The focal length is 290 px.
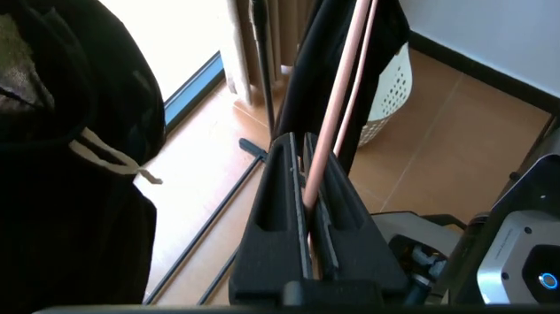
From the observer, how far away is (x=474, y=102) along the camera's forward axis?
54.79 inches

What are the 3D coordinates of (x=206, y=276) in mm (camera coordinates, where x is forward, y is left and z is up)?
(1135, 288, -468)

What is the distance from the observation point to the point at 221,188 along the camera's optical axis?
4.141 feet

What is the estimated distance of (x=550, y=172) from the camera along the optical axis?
343 mm

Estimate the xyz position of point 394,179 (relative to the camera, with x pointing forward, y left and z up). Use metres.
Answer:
(1.259, -0.493, -0.095)

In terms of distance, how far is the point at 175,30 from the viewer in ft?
3.916

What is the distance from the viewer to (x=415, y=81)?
1435mm

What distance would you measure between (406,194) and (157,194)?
106.7cm

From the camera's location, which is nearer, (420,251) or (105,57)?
(105,57)

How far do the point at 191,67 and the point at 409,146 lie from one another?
1.082m

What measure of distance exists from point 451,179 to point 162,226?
124.3cm

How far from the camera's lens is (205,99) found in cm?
142.4

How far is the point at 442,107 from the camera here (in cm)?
138.3

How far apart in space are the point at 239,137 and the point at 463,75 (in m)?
1.151

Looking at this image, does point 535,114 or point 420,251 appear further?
point 535,114

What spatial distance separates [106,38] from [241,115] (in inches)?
37.63

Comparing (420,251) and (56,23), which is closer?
(56,23)

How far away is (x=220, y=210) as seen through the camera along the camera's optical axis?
47.90 inches

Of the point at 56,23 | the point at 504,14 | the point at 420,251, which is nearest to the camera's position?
the point at 56,23

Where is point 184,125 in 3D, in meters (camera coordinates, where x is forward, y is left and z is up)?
(1.375, 0.453, 0.152)

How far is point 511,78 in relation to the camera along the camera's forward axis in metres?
1.337

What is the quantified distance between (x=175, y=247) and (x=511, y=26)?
1.641 meters

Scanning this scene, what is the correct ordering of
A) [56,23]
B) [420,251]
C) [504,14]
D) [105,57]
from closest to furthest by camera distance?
[56,23] < [105,57] < [420,251] < [504,14]
